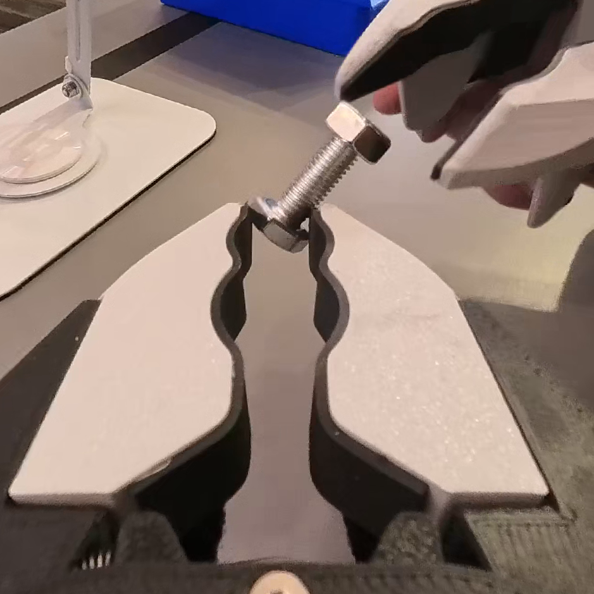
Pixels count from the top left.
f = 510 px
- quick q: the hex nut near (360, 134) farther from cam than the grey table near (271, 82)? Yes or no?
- No
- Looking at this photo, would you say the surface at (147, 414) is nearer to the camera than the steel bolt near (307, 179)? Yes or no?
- Yes
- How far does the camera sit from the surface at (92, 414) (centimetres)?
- About 7.3 cm
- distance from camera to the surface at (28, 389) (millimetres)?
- About 76 mm
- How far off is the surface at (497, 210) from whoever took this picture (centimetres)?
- About 31.5 cm
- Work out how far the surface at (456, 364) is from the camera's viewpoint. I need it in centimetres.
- About 8.3 cm
